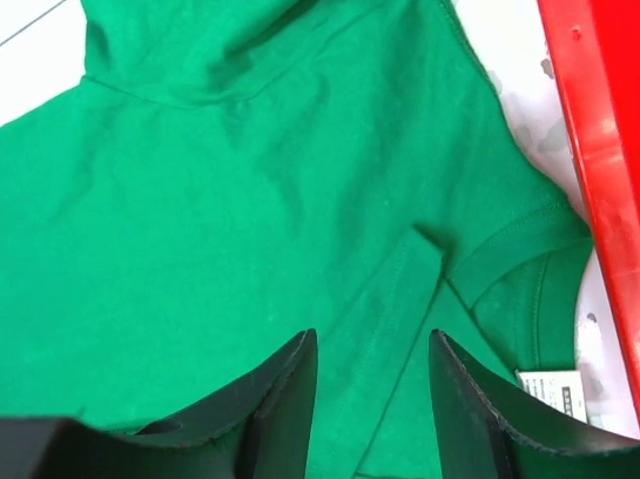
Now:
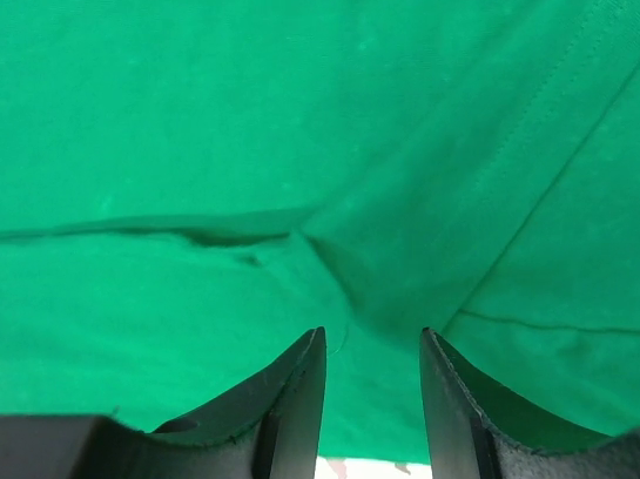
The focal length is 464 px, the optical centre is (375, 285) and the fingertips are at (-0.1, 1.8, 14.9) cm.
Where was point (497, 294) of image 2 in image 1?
[376, 461]
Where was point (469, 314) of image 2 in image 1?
[361, 475]
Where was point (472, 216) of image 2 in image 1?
[350, 414]
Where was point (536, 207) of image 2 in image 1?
[386, 407]
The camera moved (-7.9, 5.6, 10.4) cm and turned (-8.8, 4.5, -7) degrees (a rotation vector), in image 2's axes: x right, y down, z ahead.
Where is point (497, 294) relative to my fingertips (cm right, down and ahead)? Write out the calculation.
Same point in image 1: (376, 461)
Lens distortion: small
With the camera's turn undone = (376, 461) rotated by (8.8, -4.5, 7) degrees = (324, 381)
Disparity in x = 324 − 497 = -173 px
Pixels from centre = 324 − 375 = -51 px
Depth = (focal length × move right − pixels from centre × move ahead) ÷ disparity = (464 × (-7.9) − (-51) × 10.4) ÷ (-173) = (-3665.6 − (-530.4)) ÷ (-173) = -3135.2 ÷ (-173) = 18.1 cm
Right of the camera = (x − centre x) × depth ÷ focal length = (497 − 375) × 18.1 ÷ 464 = 4.8 cm
Down from the camera = (y − centre y) × depth ÷ focal length = (294 − 285) × 18.1 ÷ 464 = 0.4 cm
From the fingertips = (right, down, depth) − fingertips = (4.8, 0.4, 18.1) − (-0.1, 1.8, 14.9) = (4.9, -1.4, 3.2) cm
If I closed now, would that point be between the fingertips? no
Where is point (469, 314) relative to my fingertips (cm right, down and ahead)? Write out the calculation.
Same point in image 1: (361, 475)
Lens distortion: small
With the camera's turn undone = (361, 475) rotated by (8.8, -4.5, 7) degrees = (308, 392)
Disparity in x = 308 − 469 = -161 px
Pixels from centre = 308 − 375 = -67 px
Depth = (focal length × move right − pixels from centre × move ahead) ÷ disparity = (464 × (-7.9) − (-67) × 10.4) ÷ (-161) = (-3665.6 − (-696.8)) ÷ (-161) = -2968.8 ÷ (-161) = 18.4 cm
Right of the camera = (x − centre x) × depth ÷ focal length = (469 − 375) × 18.4 ÷ 464 = 3.7 cm
Down from the camera = (y − centre y) × depth ÷ focal length = (314 − 285) × 18.4 ÷ 464 = 1.1 cm
From the fingertips = (right, down, depth) − fingertips = (3.7, 1.1, 18.4) − (-0.1, 1.8, 14.9) = (3.8, -0.7, 3.5) cm
If I closed now, would that point be between the fingertips? no
